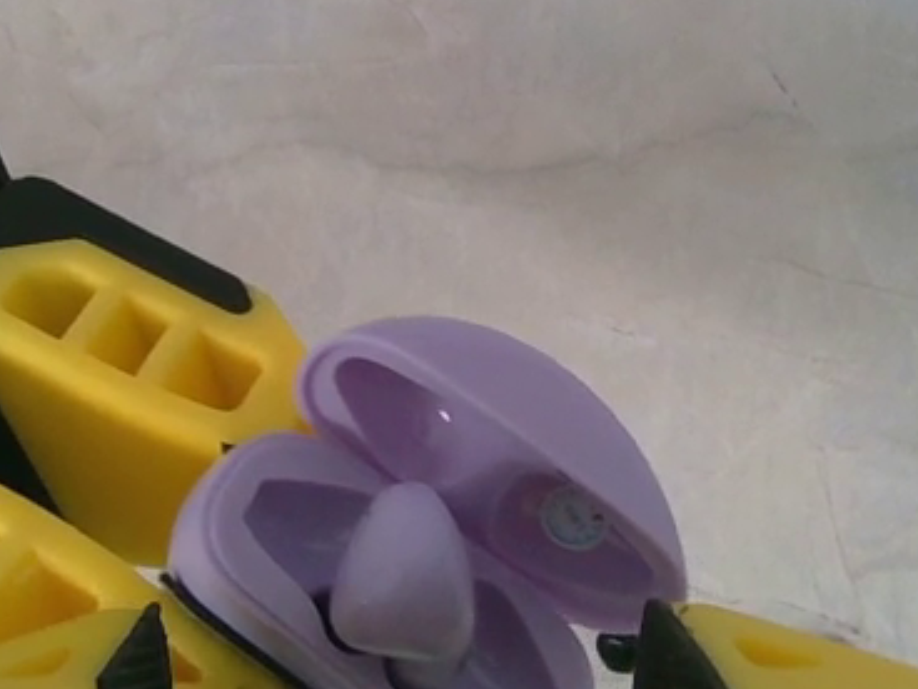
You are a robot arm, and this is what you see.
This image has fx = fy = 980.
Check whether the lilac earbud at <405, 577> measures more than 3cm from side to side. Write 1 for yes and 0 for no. 0
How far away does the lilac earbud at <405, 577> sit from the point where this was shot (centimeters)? 9.5
